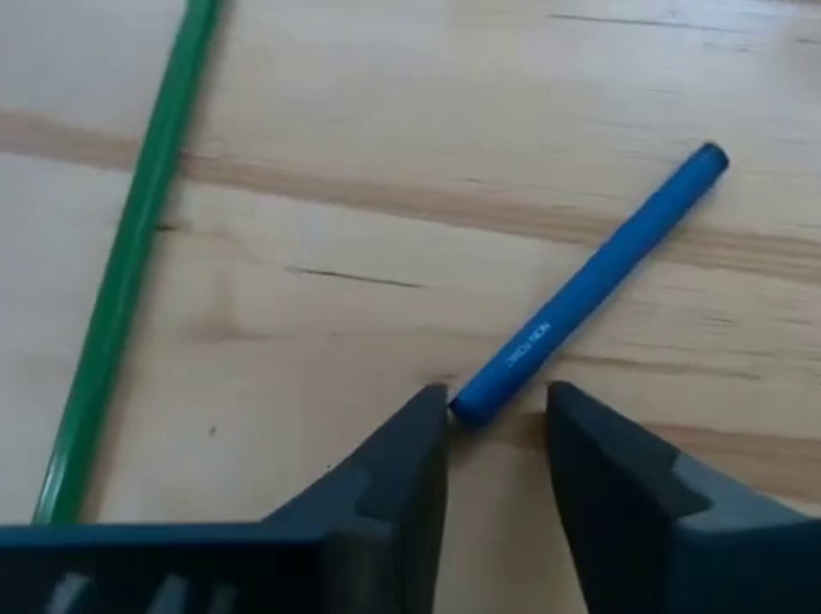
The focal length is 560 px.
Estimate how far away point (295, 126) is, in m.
0.121
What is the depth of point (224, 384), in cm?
10.8
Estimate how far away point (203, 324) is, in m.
0.111
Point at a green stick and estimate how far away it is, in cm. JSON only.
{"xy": [117, 294], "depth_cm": 11.0}
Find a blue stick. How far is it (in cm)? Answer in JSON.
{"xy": [477, 405], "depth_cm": 10.1}
